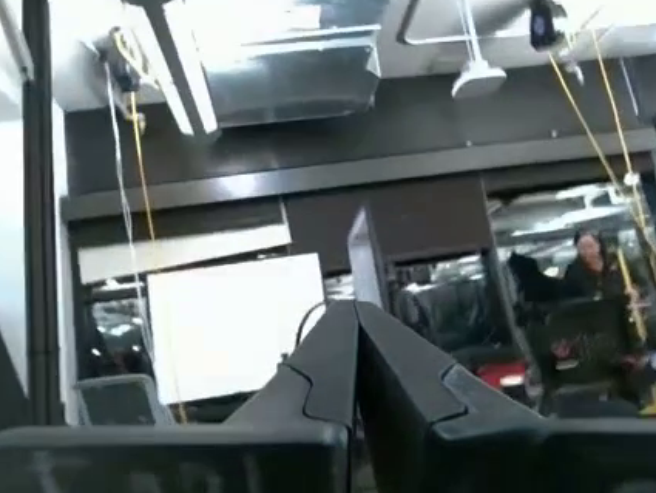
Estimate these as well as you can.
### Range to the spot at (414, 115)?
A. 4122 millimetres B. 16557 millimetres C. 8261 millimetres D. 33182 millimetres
A

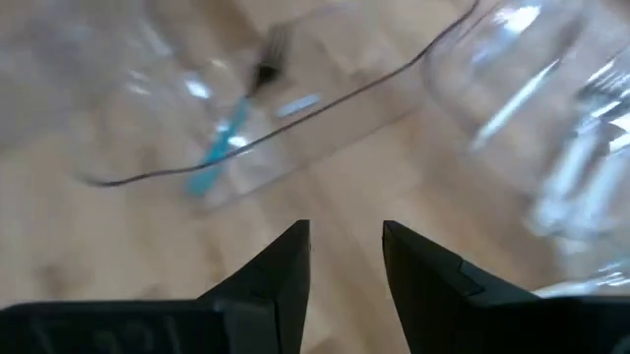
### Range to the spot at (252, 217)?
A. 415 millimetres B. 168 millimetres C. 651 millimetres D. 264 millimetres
D

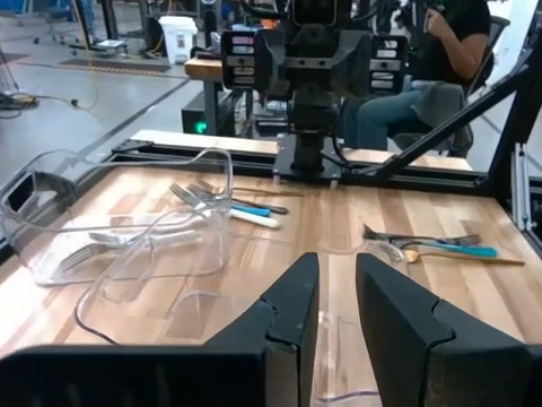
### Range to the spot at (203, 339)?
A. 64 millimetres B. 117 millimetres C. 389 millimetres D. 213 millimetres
C

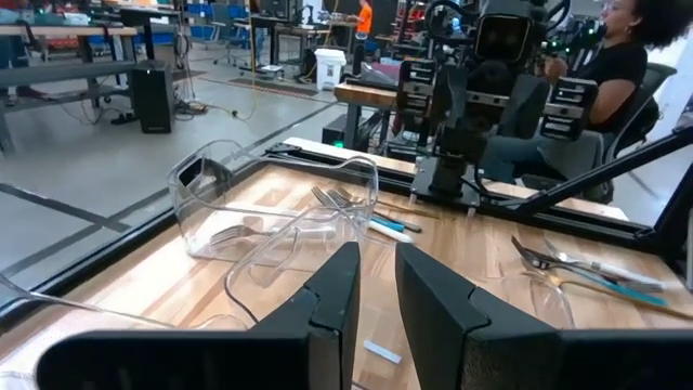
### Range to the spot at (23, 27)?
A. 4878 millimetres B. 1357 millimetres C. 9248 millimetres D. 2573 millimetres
D

